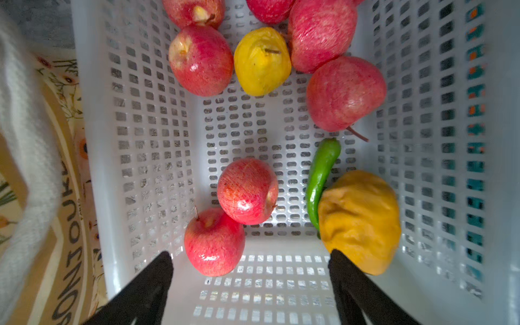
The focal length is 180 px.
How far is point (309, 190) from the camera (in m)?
0.190
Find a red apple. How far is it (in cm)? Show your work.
Location: (248, 183)
Edge pixels: (232, 217), (264, 162)
Size in the image = √((264 − 232)² + (217 − 162)²) = 64 px
True size ≈ 5.6 cm
Distance = focal length × true size ÷ size in the image = 180 × 5.6 ÷ 64 = 15.7 cm
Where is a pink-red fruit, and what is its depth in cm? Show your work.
Location: (347, 85)
Edge pixels: (325, 63), (360, 118)
Size in the image = √((360 − 325)² + (118 − 63)²) = 65 px
True size ≈ 5.0 cm
Distance = focal length × true size ÷ size in the image = 180 × 5.0 ÷ 65 = 13.8 cm
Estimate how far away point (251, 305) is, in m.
0.162
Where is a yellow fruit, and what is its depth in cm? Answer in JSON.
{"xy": [358, 208], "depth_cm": 14.8}
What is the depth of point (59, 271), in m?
0.157
